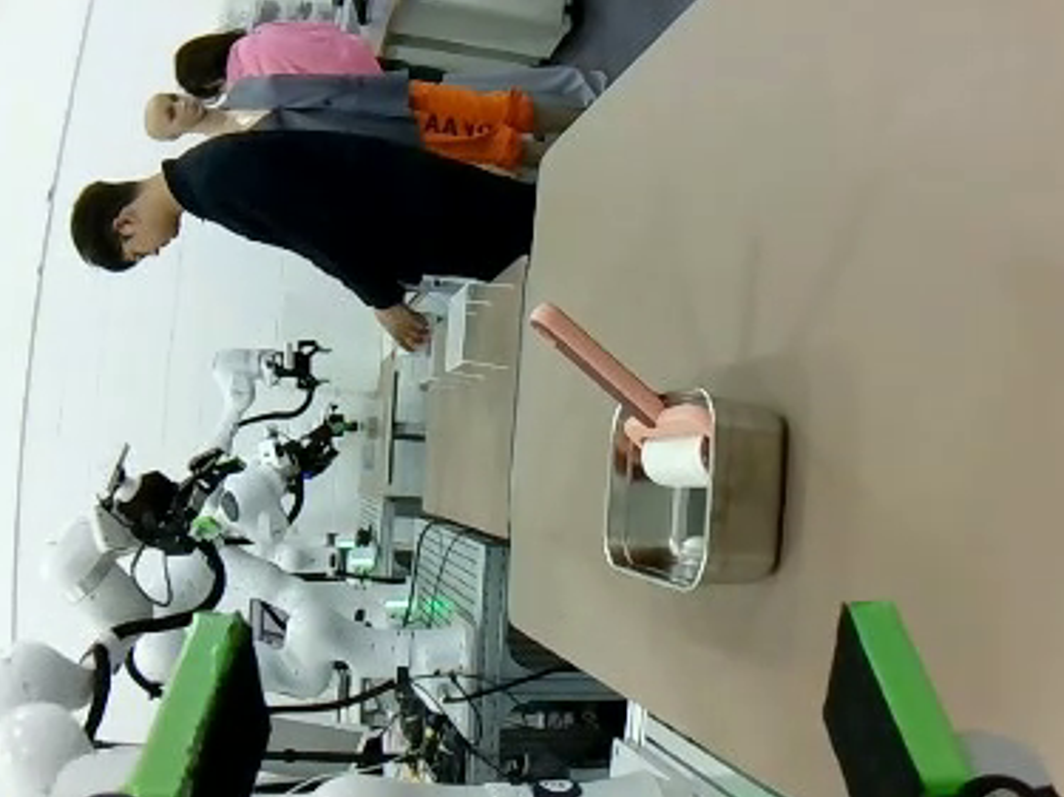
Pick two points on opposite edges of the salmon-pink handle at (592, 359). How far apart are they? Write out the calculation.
Real span ≈ 10.5 cm
Opposite edges: (537, 310), (656, 416)
Span in pixels = √((656 - 537)² + (416 - 310)²) = 159 px
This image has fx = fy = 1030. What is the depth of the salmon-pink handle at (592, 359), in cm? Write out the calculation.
Distance = focal length × real span / span in pixels = 1030 × 10.5 / 159 = 68.0 cm
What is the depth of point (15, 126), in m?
4.64
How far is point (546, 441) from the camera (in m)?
1.15
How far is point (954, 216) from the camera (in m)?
0.49
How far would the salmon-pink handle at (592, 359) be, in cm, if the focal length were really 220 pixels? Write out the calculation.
Distance = focal length × real span / span in pixels = 220 × 10.5 / 159 = 14.5 cm
